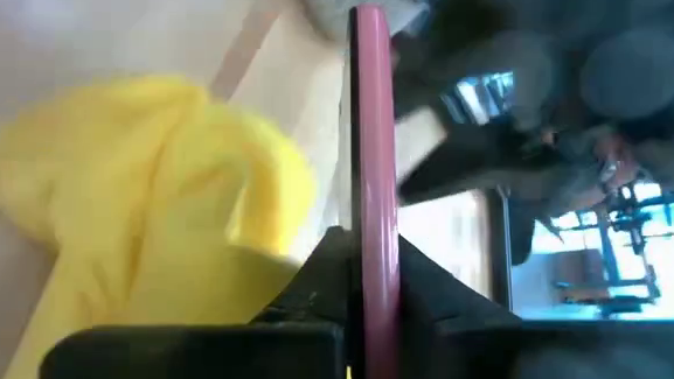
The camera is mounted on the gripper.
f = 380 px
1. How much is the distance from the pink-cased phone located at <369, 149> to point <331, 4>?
Approximately 0.242 m.
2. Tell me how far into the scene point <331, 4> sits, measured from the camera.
Approximately 0.282 m.
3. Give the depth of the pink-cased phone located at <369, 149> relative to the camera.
Approximately 0.079 m.
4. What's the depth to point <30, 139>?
Approximately 0.129 m.
